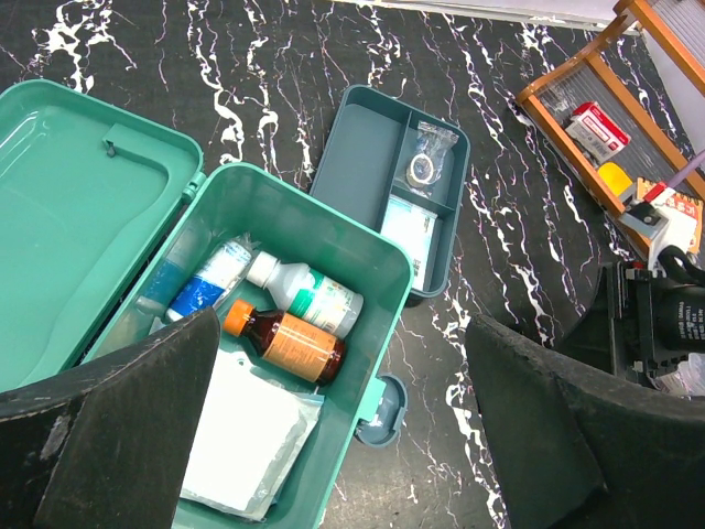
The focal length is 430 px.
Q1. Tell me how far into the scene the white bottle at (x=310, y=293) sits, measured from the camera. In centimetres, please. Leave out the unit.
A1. 36.2

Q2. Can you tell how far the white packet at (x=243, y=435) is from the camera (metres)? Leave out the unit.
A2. 0.289

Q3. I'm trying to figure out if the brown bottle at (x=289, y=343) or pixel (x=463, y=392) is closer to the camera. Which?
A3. brown bottle at (x=289, y=343)

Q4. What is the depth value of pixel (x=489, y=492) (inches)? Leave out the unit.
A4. 15.8

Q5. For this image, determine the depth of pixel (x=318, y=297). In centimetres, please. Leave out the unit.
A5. 36.4

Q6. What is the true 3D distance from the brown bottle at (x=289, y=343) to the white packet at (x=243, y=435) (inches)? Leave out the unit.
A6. 3.2

